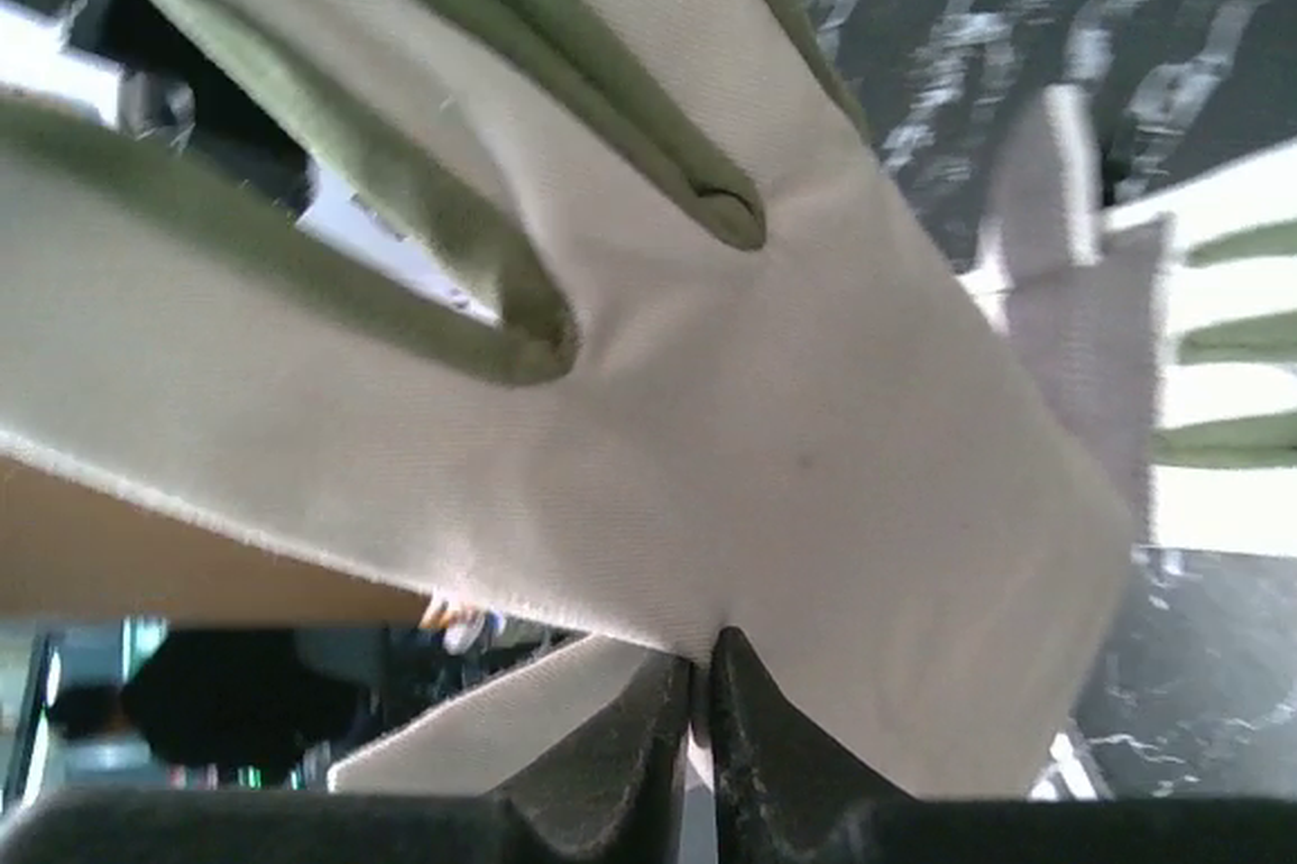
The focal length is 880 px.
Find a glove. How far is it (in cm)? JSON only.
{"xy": [1284, 313], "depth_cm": 29.6}
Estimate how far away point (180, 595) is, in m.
1.30
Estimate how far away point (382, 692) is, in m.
2.73
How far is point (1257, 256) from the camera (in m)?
0.30
